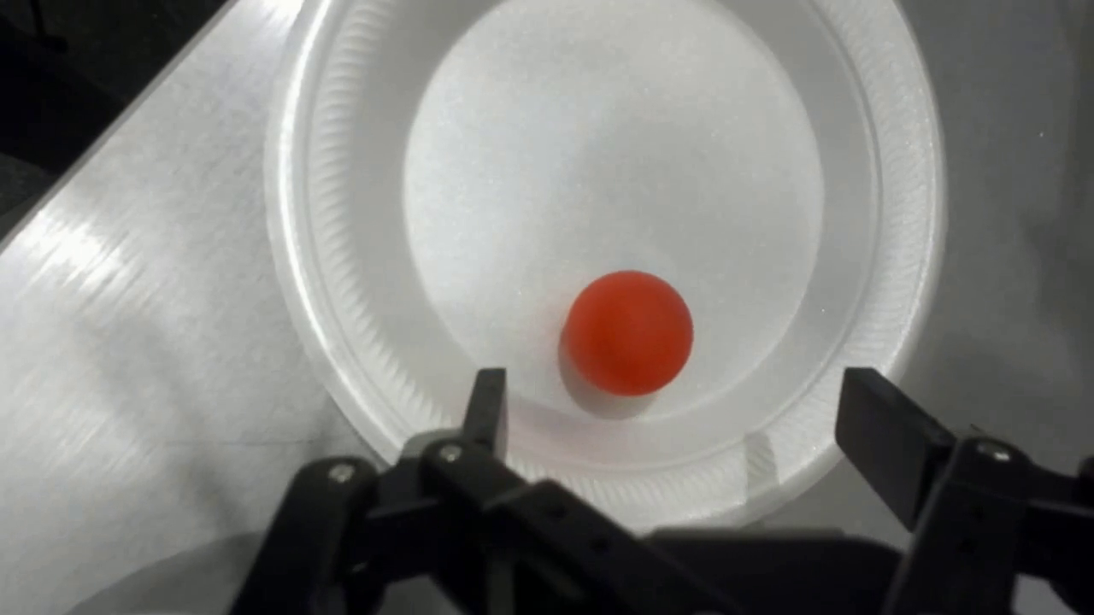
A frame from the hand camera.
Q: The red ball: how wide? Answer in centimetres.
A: ~3.9 centimeters
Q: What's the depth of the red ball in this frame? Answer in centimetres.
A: ~18.5 centimeters
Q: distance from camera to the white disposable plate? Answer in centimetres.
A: ~21.0 centimeters
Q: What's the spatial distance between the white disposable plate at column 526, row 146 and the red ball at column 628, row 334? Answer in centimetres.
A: ~7.4 centimeters
